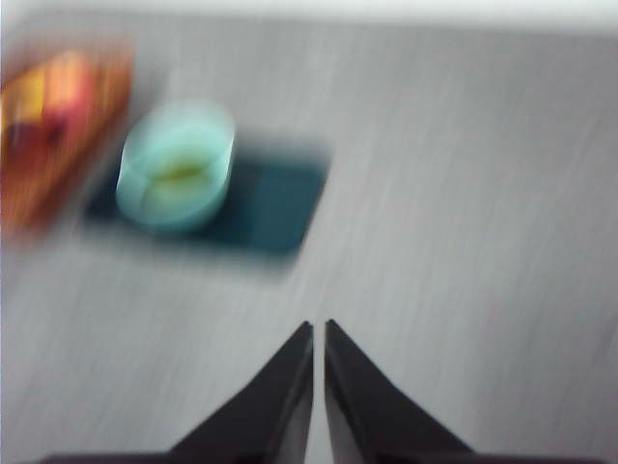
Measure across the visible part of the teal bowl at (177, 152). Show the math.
Physical size ≈ 11.8 cm
Edges: (122, 157), (228, 174)
Size in pixels = √((228 - 122)² + (174 - 157)²) = 107 px
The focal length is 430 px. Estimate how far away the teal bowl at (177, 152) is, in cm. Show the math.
Depth = focal length × physical size / size in pixels = 430 × 11.8 / 107 = 47.4 cm
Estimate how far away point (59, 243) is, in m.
0.489
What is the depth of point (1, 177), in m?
0.534
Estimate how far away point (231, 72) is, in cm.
68.3
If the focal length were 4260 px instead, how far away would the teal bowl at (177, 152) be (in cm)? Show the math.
Depth = focal length × physical size / size in pixels = 4260 × 11.8 / 107 = 469.8 cm
